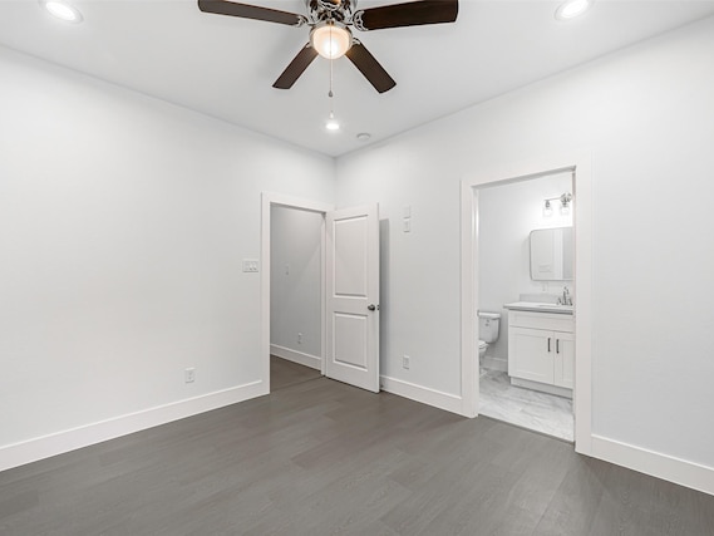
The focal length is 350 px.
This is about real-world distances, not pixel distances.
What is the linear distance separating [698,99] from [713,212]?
0.67 meters

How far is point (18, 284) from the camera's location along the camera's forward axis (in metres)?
2.22

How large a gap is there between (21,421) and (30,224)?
130 centimetres

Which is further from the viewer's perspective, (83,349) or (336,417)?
(336,417)

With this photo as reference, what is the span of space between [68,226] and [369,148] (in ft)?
9.40

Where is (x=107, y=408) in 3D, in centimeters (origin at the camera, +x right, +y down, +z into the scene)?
(-189, 106, 256)

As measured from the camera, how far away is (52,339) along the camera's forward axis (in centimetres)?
234

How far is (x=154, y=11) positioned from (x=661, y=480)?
4052 mm

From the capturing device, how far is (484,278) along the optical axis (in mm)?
4724

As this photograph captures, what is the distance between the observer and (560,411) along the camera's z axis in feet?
10.6

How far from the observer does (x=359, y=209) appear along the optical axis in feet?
12.4

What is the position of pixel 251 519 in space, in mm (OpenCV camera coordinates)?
(-543, 1287, 1762)

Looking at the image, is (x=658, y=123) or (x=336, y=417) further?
(x=336, y=417)

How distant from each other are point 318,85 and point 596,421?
10.3ft

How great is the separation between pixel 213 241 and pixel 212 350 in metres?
1.01

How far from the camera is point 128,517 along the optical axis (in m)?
1.75

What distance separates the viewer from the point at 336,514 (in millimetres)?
1810

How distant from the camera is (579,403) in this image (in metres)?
2.46

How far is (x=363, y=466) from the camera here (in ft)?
7.39

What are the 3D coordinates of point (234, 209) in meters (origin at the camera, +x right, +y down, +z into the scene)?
(-1.20, -0.57, 3.33)

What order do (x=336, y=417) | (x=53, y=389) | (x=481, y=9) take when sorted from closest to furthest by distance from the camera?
(x=481, y=9) → (x=53, y=389) → (x=336, y=417)

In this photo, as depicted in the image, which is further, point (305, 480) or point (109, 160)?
point (109, 160)

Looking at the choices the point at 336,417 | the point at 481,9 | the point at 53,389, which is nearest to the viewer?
the point at 481,9
